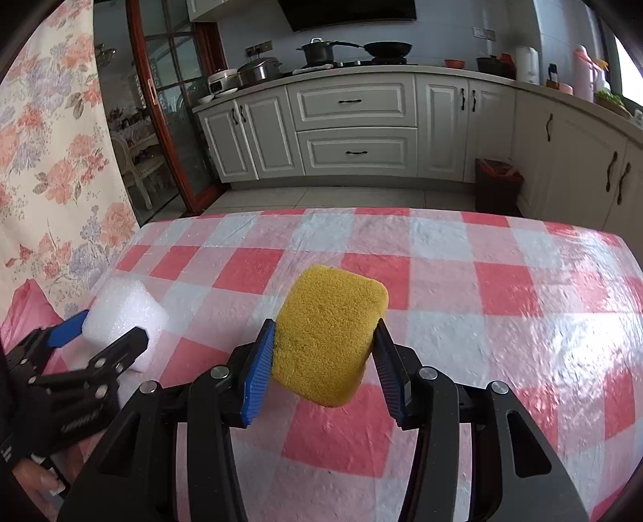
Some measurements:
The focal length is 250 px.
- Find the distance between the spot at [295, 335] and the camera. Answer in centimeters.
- 11 cm
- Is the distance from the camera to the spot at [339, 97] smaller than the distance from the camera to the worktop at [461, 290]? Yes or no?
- no
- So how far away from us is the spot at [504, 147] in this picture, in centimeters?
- 101 cm
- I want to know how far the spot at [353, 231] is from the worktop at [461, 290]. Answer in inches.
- 5 in
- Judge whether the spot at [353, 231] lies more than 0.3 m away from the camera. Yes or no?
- no
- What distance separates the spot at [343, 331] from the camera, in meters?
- 0.11 m
